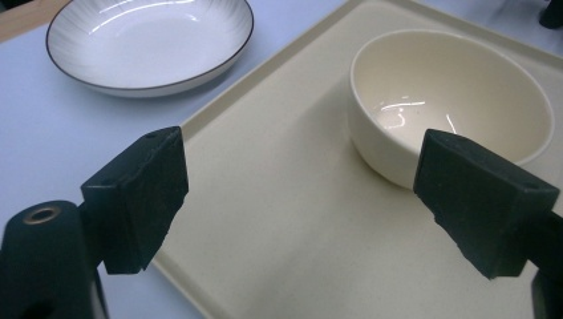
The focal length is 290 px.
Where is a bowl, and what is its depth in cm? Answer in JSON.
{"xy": [137, 48], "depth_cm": 28.5}
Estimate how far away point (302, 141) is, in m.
0.231
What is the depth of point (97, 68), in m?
0.260
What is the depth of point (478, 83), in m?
0.211
